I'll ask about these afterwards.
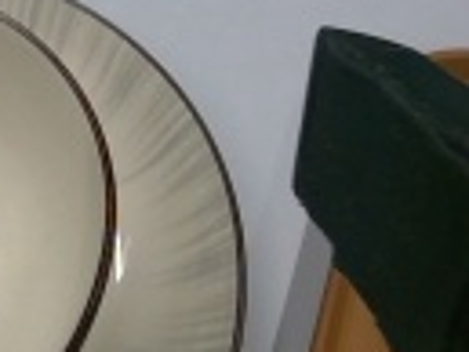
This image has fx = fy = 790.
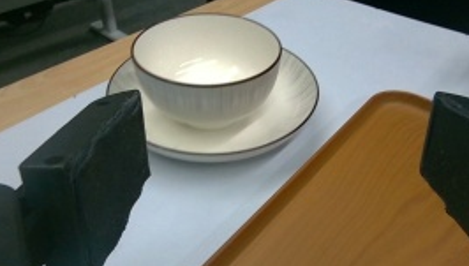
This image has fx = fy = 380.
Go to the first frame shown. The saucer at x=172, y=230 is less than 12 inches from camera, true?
Yep.
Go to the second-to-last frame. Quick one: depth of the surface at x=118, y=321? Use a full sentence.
The range from the camera to the surface at x=118, y=321 is 8.0 inches.
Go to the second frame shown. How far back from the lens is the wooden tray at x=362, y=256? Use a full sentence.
The z-distance from the camera to the wooden tray at x=362, y=256 is 9.4 inches.
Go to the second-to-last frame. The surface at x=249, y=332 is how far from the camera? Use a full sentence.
The surface at x=249, y=332 lies at roughly 8.6 inches from the camera.
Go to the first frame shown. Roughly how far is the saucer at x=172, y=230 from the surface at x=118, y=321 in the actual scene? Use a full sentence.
From the saucer at x=172, y=230 to the surface at x=118, y=321 it is 1.1 inches.
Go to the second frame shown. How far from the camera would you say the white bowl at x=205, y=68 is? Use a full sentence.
Looking through the camera, the white bowl at x=205, y=68 is about 14.0 inches away.
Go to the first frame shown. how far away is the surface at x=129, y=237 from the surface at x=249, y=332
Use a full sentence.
Measured point to point, the surface at x=249, y=332 and the surface at x=129, y=237 are 1.6 inches apart.
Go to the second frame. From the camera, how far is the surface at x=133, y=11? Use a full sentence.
The camera is separated from the surface at x=133, y=11 by 86.2 inches.
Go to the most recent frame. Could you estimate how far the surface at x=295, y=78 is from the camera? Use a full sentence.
The surface at x=295, y=78 sits 14.1 inches from the camera.
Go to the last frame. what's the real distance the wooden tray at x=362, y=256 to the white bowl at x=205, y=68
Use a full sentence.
distance from the wooden tray at x=362, y=256 to the white bowl at x=205, y=68 is roughly 8.3 inches
